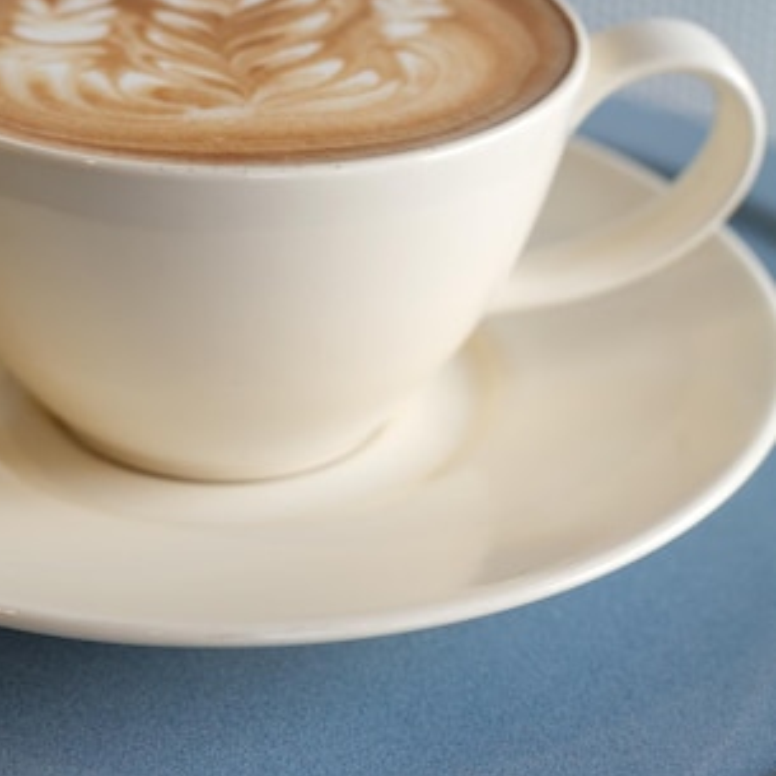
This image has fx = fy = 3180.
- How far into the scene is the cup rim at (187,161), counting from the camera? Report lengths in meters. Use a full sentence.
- Relative to the camera, the cup rim at (187,161) sits at a depth of 0.414 m.
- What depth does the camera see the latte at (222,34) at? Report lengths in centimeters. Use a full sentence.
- Relative to the camera, the latte at (222,34) sits at a depth of 46.2 cm.
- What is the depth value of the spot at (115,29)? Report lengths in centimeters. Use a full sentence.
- The spot at (115,29) appears at a camera distance of 46.2 cm.
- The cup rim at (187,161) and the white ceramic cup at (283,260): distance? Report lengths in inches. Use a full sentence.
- The distance separating the cup rim at (187,161) and the white ceramic cup at (283,260) is roughly 0.7 in.
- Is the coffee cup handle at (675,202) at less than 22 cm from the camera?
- No.
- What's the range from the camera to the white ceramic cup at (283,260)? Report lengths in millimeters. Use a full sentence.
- The white ceramic cup at (283,260) appears at a camera distance of 414 mm.
